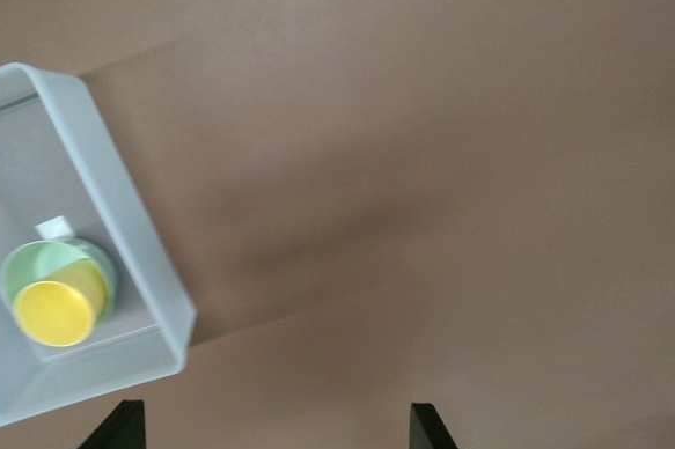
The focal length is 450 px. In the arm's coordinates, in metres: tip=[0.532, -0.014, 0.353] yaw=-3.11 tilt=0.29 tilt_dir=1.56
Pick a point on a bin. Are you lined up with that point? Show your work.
Bin: pixel (131, 213)
Where the gripper would land: (301, 175)
Offset right in the picture: about -0.179 m
Offset up in the picture: about -0.026 m
Picture right, in the arm's axes = (cos(yaw), sin(yaw)) = (cos(-3.11), sin(-3.11)) = (-1.000, -0.032)
Picture up, in the arm's axes = (-sin(yaw), cos(yaw)) = (0.032, -1.000)
Move = offset right * picture right + offset up * picture up = -0.179 * (-1.000, -0.032) + (-0.026) * (0.032, -1.000) = (0.178, 0.032) m
Target = tip + move = (0.532, -0.014) + (0.178, 0.032) = (0.710, 0.018) m
Length of the move = sqrt(0.178^2 + 0.032^2) = 0.181 m
Lined up (within 0.02 m)? 0.181 >= 0.02, so no
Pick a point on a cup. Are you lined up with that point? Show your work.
Cup: pixel (56, 310)
Where the gripper would land: (301, 175)
Offset right in the picture: about -0.251 m
Offset up in the picture: about -0.112 m
Picture right, in the arm's axes = (cos(yaw), sin(yaw)) = (cos(-3.11), sin(-3.11)) = (-1.000, -0.032)
Picture up, in the arm's axes = (-sin(yaw), cos(yaw)) = (0.032, -1.000)
Move = offset right * picture right + offset up * picture up = -0.251 * (-1.000, -0.032) + (-0.112) * (0.032, -1.000) = (0.247, 0.120) m
Target = tip + move = (0.532, -0.014) + (0.247, 0.120) = (0.779, 0.106) m
Length of the move = sqrt(0.247^2 + 0.120^2) = 0.275 m
Lined up (within 0.02 m)? 0.275 >= 0.02, so no
